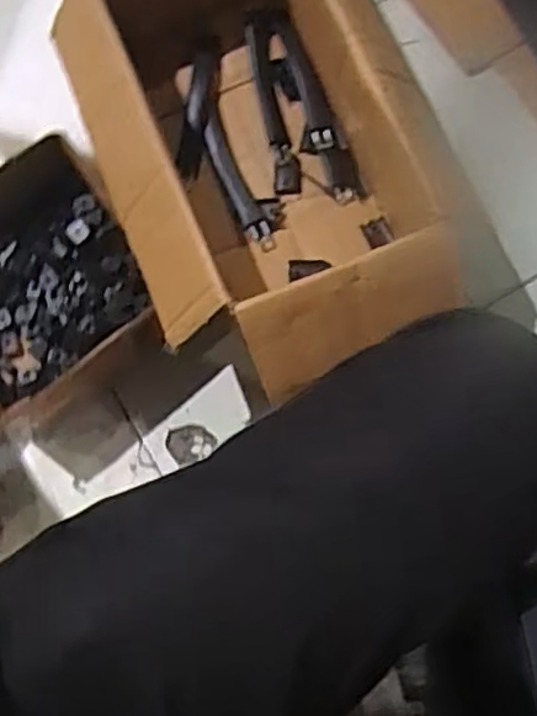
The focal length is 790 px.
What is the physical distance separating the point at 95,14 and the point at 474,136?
475mm

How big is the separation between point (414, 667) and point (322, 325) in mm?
302

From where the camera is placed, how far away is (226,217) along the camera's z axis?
0.850m

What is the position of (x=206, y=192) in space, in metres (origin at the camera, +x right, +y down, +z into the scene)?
(-0.067, -0.179, 0.854)

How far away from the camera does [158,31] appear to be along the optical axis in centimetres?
94.6

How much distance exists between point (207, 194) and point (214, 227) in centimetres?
3.8

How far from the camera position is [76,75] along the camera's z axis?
0.845 metres

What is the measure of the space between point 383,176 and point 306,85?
0.143 m

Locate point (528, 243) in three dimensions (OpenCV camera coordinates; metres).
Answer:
(0.305, -0.135, 0.930)

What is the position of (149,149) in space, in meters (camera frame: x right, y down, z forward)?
(-0.122, -0.214, 0.810)

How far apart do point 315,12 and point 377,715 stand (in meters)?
0.657

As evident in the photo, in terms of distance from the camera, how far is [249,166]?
0.843 meters

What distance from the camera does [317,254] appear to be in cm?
84.4

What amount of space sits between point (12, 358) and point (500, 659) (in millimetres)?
578

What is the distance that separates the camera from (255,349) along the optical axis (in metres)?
0.700

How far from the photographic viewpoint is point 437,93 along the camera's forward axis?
0.984 metres

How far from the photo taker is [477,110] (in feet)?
3.223

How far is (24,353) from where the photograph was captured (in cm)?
88.1
